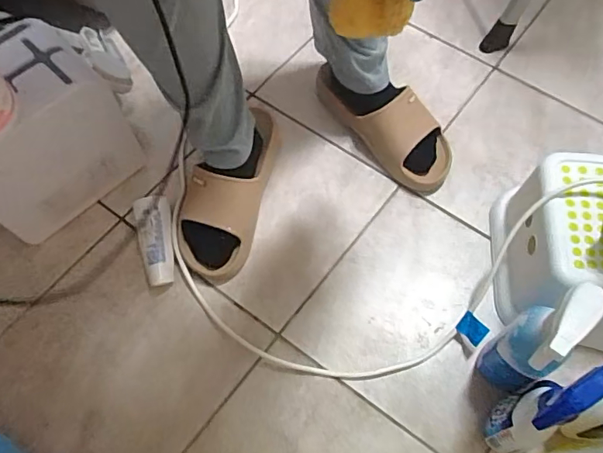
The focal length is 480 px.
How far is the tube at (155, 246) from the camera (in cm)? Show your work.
Edges: (149, 195), (162, 287)
True size ~ 13.4 cm
Apparent size = sqrt((162 - 149)**2 + (287 - 195)**2) = 93 px
Depth = focal length * true size / apparent size = 480 * 13.4 / 93 = 69.2 cm
